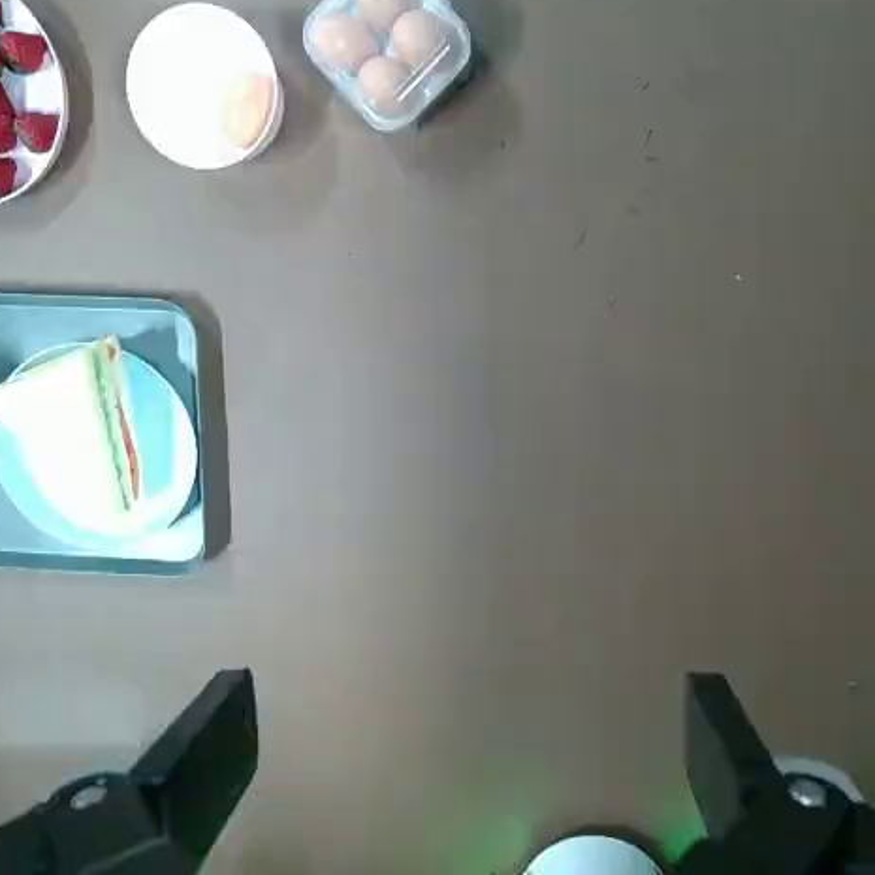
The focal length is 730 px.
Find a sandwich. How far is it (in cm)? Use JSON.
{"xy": [68, 414], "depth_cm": 58.1}
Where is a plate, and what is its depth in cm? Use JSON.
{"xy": [38, 93], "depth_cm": 59.3}
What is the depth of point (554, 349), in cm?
61.2
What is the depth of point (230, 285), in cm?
61.8
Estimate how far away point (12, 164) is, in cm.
60.0
